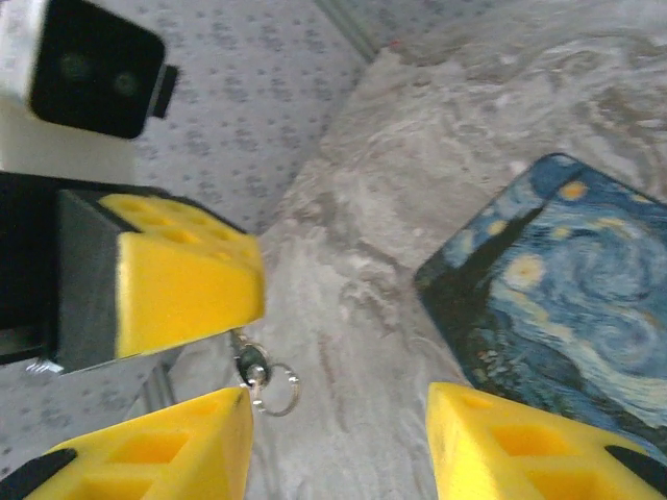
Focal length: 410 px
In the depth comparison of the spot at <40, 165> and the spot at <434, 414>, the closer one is the spot at <434, 414>.
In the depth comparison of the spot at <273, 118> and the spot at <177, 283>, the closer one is the spot at <177, 283>.
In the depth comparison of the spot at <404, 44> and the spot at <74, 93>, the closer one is the spot at <74, 93>.
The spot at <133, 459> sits 6.9 cm from the camera.
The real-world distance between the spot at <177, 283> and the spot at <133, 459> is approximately 5.0 cm.
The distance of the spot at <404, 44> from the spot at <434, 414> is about 73.2 cm.
